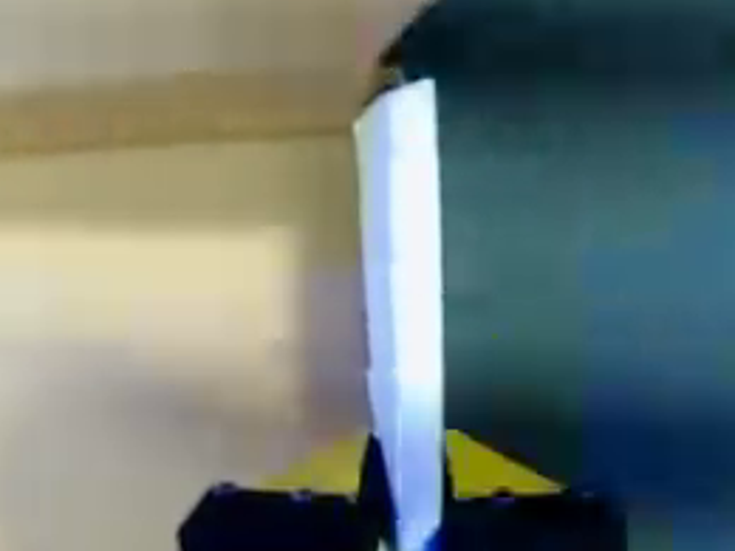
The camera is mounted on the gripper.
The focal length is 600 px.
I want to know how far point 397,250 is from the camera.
7.7 cm
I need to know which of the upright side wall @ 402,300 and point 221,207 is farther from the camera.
point 221,207
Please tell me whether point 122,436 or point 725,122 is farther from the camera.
point 122,436
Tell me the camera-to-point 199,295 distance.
11.7 cm
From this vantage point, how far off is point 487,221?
10.8 cm
